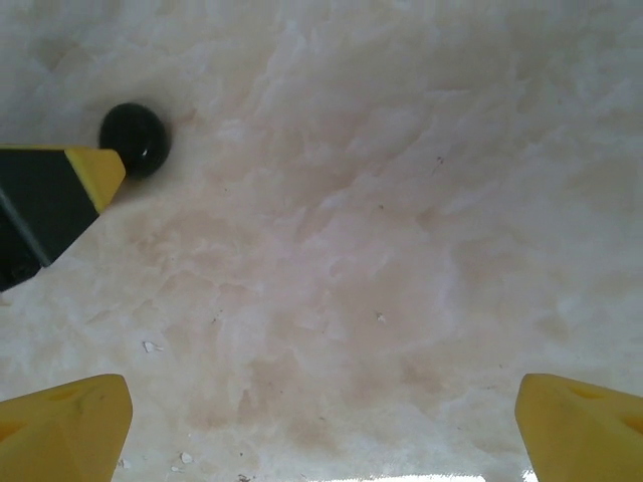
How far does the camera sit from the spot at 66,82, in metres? 0.302
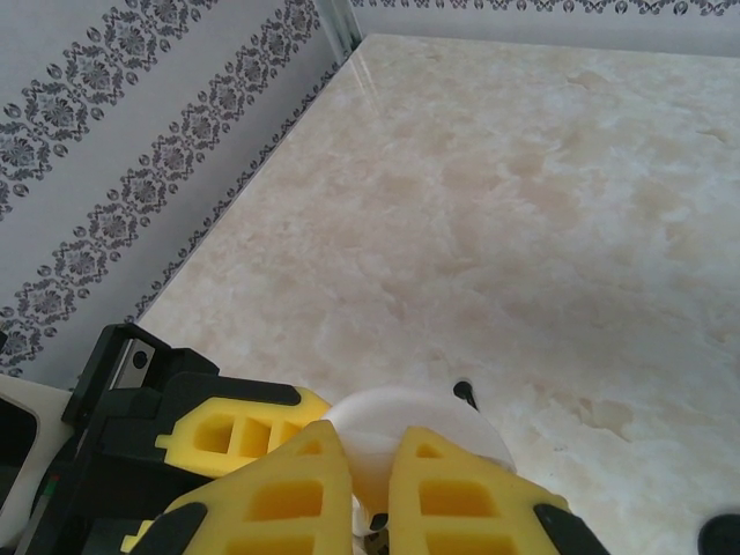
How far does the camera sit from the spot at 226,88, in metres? 0.645
